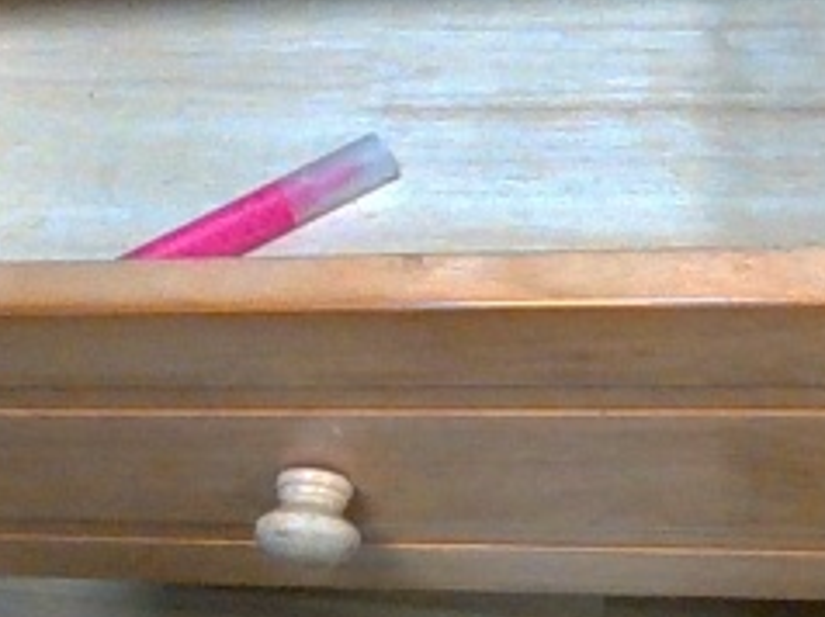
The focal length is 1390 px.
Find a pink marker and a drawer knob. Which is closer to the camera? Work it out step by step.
Pink marker: at (324, 185), depth ≈ 41.4 cm
Drawer knob: at (310, 532), depth ≈ 31.8 cm
Compare the depths: 31.8 < 41.4
Answer: drawer knob
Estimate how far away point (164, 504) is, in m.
0.352
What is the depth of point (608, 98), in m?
0.423
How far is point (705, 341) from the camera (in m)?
0.268
